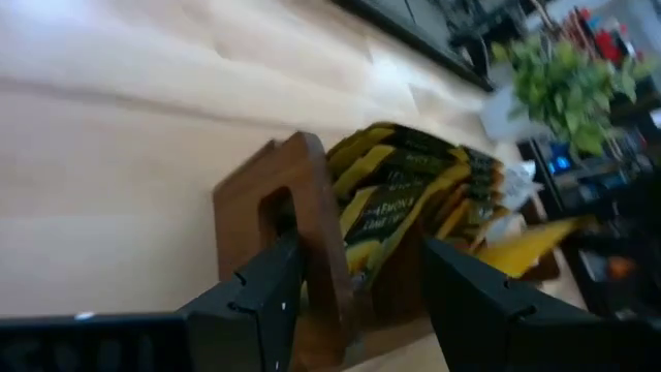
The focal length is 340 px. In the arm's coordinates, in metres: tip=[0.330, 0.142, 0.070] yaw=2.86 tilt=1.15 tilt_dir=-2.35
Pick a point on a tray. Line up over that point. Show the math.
Tray: at (309, 223)
Going straight down, the gripper lands at: (251, 288)
Offset right in the image ~ -0.022 m (as if seen from straight overhead; perspective puts the point's pixel right of the landing spot)
Offset up in the image ~ 0.002 m
Image right, in the arm's axes = (cos(yaw), sin(yaw)) = (cos(2.86), sin(2.86)) = (-0.961, 0.278)
Image up, in the arm's axes = (-sin(yaw), cos(yaw)) = (-0.278, -0.961)
Move = offset right * image right + offset up * image up = -0.022 * (-0.961, 0.278) + 0.002 * (-0.278, -0.961) = (0.021, -0.008) m
Goal = tip + move = (0.330, 0.142) + (0.021, -0.008) = (0.351, 0.134) m
Distance to move = sqrt(0.021**2 + (-0.008)**2) = 0.022 m
Already lined up (within 0.02 m)? 0.022 >= 0.02, so no
